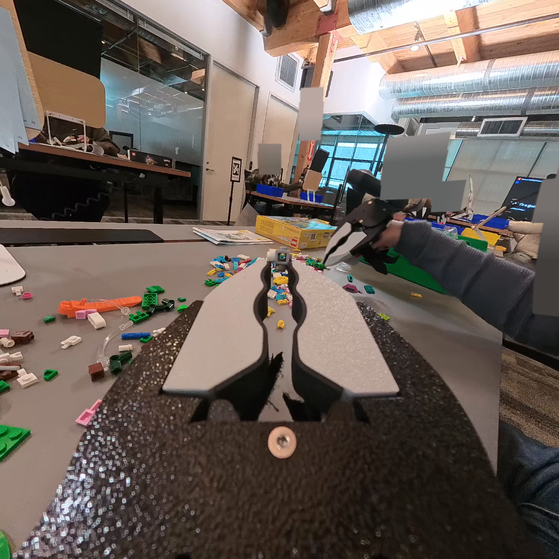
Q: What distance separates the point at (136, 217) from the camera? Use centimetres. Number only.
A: 359.1
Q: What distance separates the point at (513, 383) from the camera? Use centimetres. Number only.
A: 149.0
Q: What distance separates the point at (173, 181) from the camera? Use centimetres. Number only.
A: 382.6
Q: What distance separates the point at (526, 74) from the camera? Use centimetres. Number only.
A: 317.3
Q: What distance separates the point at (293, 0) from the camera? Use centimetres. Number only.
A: 343.9
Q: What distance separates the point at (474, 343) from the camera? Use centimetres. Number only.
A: 35.1
